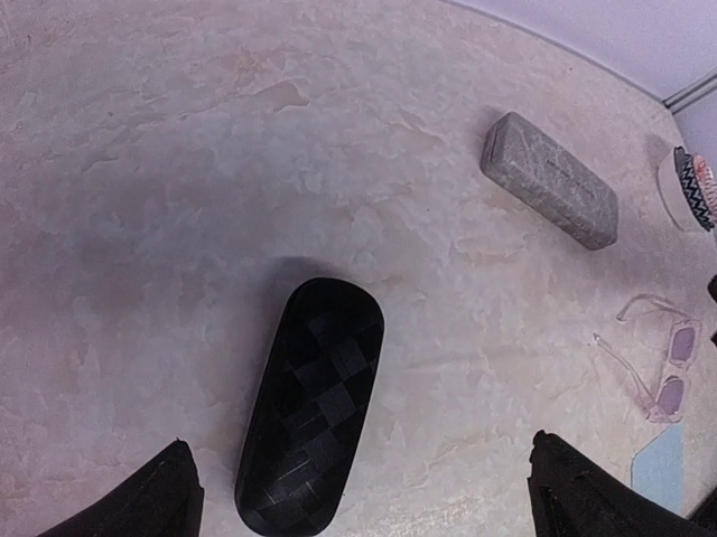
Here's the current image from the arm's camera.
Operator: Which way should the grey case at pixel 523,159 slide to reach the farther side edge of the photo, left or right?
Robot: left
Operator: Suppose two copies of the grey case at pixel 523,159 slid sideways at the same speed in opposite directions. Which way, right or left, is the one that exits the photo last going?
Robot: left
